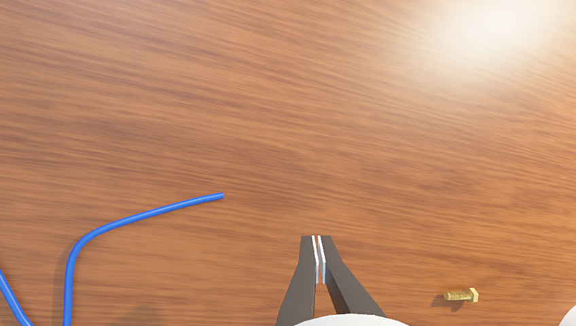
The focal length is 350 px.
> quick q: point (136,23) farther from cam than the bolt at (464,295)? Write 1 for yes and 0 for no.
0
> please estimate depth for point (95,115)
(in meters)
Approx. 0.181 meters.
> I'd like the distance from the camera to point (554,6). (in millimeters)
Approx. 266 millimeters.
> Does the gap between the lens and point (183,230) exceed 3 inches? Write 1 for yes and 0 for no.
1
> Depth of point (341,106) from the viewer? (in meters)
Approx. 0.220 meters.
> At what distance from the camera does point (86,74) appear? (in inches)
Approx. 7.0 inches.
